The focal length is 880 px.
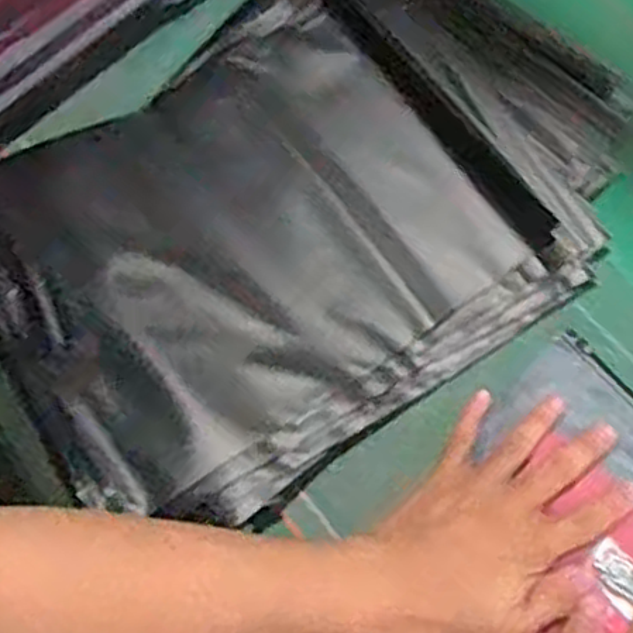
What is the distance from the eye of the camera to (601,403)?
0.567 metres

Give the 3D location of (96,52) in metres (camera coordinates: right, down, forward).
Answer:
(-0.172, -0.207, 0.694)

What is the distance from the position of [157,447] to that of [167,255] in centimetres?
13.2

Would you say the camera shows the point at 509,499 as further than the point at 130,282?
No

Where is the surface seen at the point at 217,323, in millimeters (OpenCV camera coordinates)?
(-65, 3, 610)

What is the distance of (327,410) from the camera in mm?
577

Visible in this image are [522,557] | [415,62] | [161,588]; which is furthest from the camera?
[415,62]

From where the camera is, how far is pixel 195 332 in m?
0.610

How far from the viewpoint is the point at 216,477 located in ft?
1.828

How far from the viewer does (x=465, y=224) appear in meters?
0.623

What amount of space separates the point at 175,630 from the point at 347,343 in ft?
0.668

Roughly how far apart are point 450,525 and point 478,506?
21 millimetres

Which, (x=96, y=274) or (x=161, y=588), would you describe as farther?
(x=96, y=274)

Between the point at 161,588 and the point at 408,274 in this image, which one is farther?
the point at 408,274

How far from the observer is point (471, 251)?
24.16 inches

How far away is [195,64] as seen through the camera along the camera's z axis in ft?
2.325

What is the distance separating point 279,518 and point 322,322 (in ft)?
0.408

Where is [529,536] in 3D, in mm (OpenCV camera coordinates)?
(126, 128, 534)

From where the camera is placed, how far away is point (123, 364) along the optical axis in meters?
0.603

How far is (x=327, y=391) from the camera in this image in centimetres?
58.2

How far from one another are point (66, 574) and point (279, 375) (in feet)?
0.645

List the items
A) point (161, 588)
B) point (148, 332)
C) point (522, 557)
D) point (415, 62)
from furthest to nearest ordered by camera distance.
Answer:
point (415, 62), point (148, 332), point (522, 557), point (161, 588)

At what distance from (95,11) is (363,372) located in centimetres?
34.0
